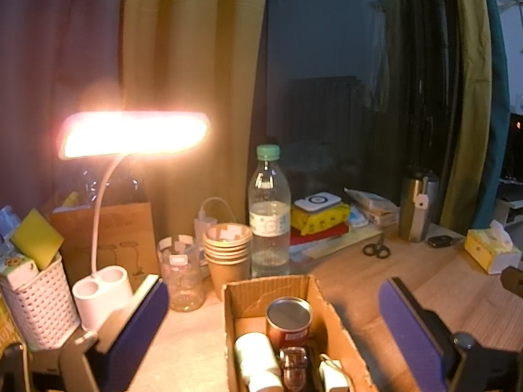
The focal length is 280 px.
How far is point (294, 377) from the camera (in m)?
0.231
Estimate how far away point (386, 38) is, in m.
1.015
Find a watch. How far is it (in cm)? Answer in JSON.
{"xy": [295, 373], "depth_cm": 23.4}
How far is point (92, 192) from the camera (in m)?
0.391
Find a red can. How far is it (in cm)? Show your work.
Location: (289, 319)
Opposite edges: (265, 325), (310, 325)
Span in pixels = 310 − 265 = 45 px
Physical span ≈ 5.0 cm
Depth = focal length × physical span / span in pixels = 280 × 5.0 / 45 = 31.1 cm
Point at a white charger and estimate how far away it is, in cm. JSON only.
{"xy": [332, 379], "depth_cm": 24.3}
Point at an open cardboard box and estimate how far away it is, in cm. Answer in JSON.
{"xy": [370, 387], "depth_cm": 20.6}
